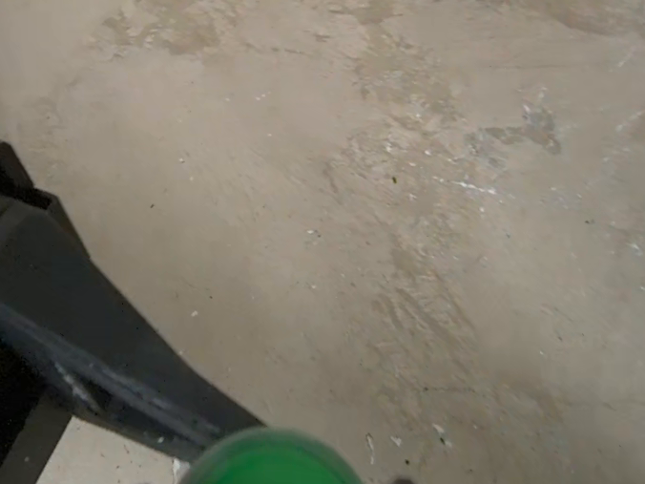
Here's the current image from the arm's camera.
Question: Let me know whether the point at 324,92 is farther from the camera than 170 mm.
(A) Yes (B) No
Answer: (A) Yes

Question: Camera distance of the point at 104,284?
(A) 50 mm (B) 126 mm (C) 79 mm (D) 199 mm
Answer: (B) 126 mm

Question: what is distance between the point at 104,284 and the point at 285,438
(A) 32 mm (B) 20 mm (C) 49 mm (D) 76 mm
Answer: (C) 49 mm

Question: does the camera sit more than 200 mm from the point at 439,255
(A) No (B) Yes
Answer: (B) Yes

